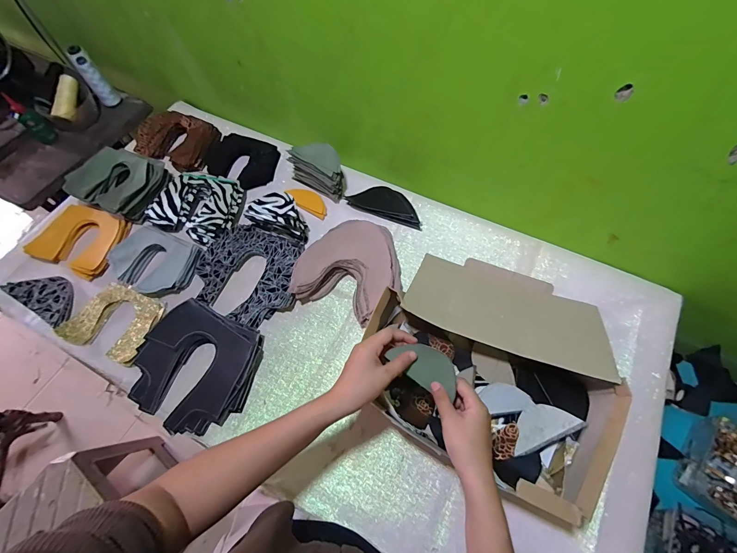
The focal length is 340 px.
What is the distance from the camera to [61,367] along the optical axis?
1.296 m

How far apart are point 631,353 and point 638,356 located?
0.037 ft

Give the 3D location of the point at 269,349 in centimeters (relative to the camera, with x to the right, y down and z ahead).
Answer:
(-17.4, 12.8, 59.7)

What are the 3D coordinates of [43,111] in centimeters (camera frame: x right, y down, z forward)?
(-77.3, -39.3, 80.8)

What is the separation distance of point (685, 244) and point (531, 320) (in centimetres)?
27.6

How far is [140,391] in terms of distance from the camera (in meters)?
0.554

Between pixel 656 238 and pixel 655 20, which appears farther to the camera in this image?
pixel 656 238

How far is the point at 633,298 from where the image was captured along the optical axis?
594mm

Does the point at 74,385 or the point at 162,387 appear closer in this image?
the point at 162,387

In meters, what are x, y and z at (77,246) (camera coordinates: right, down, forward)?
(-0.598, -0.061, 0.698)

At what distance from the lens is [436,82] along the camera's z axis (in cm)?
51.4

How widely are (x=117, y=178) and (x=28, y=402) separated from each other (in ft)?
3.607

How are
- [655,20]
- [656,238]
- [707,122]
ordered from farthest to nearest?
[656,238] → [707,122] → [655,20]

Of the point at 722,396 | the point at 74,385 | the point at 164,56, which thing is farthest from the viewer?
the point at 74,385

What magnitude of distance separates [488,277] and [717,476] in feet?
1.552

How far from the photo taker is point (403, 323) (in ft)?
1.934

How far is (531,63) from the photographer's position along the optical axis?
436mm

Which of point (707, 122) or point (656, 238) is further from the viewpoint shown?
point (656, 238)

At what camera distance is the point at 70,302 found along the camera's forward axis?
0.636 meters

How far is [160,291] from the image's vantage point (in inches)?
24.67

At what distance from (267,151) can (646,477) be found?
0.874m

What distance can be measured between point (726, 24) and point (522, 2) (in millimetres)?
194

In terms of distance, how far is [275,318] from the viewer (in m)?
0.623
